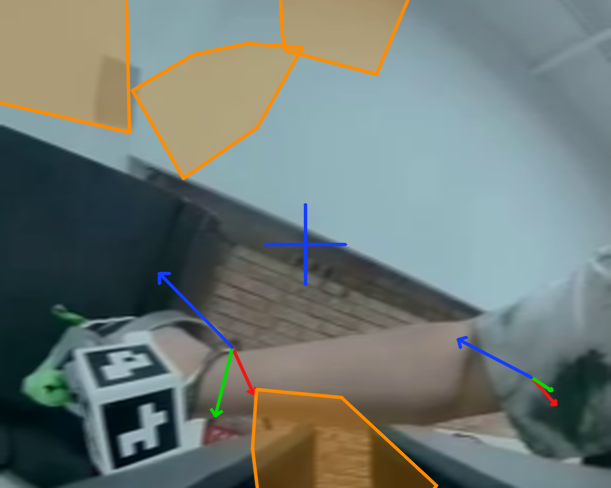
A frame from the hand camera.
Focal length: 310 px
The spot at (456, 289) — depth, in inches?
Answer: Depth: 53.8 inches.
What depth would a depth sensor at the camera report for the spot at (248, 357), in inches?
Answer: Maybe 10.0 inches.
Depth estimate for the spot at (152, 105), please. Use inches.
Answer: It's roughly 41.9 inches from the lens.
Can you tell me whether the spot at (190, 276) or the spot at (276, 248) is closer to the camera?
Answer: The spot at (190, 276) is closest.
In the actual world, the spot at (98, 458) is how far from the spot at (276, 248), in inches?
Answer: Roughly 44.6 inches.
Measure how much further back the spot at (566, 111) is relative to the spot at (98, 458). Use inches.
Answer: Something like 62.2 inches.
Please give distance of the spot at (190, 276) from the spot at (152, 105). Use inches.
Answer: The distance is about 38.2 inches.
